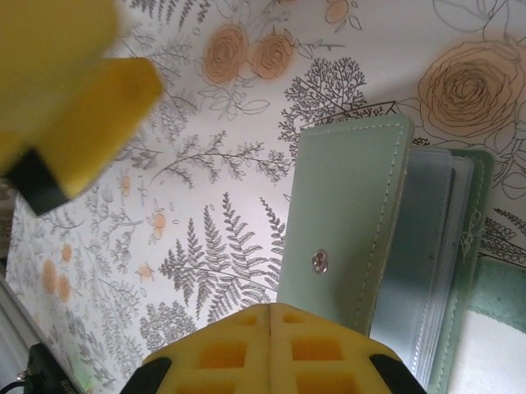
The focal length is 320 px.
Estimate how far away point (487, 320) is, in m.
0.122
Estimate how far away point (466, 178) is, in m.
0.123
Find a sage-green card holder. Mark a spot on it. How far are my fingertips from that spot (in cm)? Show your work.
Where the fingertips would meet: pixel (269, 318), depth ~ 9.3 cm
Sage-green card holder: pixel (353, 163), depth ~ 11.7 cm
Ahead = object depth - fingertip depth = 11.7 - 9.3 = 2.4 cm
Right of the fingertips ~ 3.1 cm
Down from the fingertips ~ -4.8 cm
Straight-line distance = sqrt(ahead**2 + right**2 + down**2) = sqrt(2.4**2 + 3.1**2 + (-4.8)**2) = 6.2 cm
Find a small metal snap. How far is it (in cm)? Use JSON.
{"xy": [320, 263], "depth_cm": 12.7}
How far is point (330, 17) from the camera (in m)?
0.166
